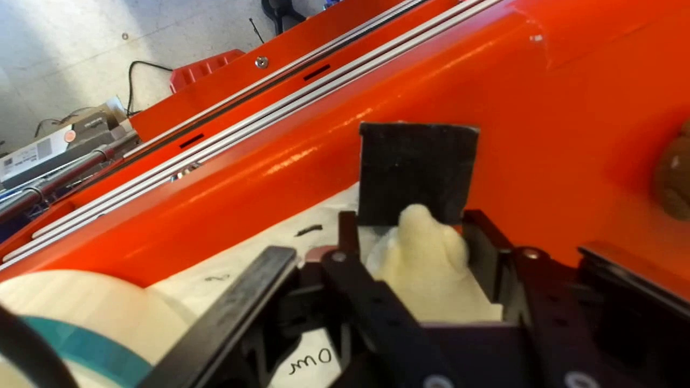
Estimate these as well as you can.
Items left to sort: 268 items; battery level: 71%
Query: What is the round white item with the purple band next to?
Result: The band is teal, not purple.
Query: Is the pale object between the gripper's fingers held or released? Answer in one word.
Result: Held
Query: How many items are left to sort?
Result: There are 268 items left to sort.
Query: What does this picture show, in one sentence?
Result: A robot gripper is holding a pale, soft-looking object over a red-sided container, with a black square on its wall and a round white item with a teal band nearby.
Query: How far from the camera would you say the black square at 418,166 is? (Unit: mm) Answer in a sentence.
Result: The black square at 418,166 lies at roughly 167 millimetres from the camera.
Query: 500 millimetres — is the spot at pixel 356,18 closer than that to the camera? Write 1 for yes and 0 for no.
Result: 0
